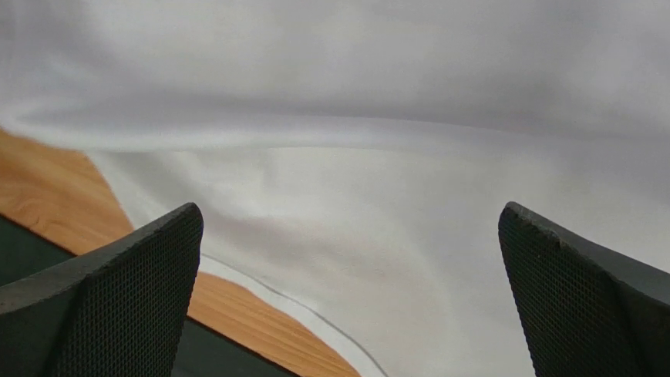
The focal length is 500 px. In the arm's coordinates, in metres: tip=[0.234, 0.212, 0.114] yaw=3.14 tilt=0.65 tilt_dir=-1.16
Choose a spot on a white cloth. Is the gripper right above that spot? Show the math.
White cloth: pixel (346, 55)
Where the gripper would land: (418, 126)
Error right in the picture ≈ -0.036 m
Error up in the picture ≈ 0.033 m
Picture right, in the arm's axes = (cos(yaw), sin(yaw)) = (cos(3.14), sin(3.14)) = (-1.000, 0.002)
Picture up, in the arm's axes = (-sin(yaw), cos(yaw)) = (-0.002, -1.000)
Move = error right × picture right + error up × picture up = -0.036 × (-1.000, 0.002) + 0.033 × (-0.002, -1.000) = (0.036, -0.033) m
New position = tip + move = (0.234, 0.212) + (0.036, -0.033) = (0.270, 0.179) m
Length of the move = √(0.036² + (-0.033)²) = 0.049 m
Lined up (within 0.02 m)? 0.049 ≥ 0.02, so no
